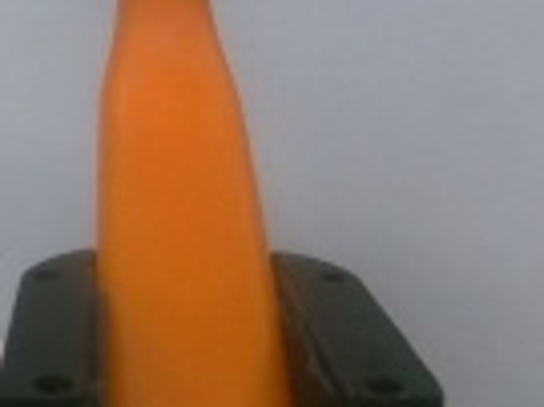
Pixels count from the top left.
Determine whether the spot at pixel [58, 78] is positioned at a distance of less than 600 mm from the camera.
yes

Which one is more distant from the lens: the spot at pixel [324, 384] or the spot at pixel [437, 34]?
spot at pixel [437, 34]

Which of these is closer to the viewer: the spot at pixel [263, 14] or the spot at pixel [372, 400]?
spot at pixel [372, 400]

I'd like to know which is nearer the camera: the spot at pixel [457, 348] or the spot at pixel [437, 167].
spot at pixel [457, 348]

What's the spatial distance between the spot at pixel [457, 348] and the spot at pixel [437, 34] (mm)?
116

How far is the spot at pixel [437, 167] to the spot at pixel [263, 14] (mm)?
79

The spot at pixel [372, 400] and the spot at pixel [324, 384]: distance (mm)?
7

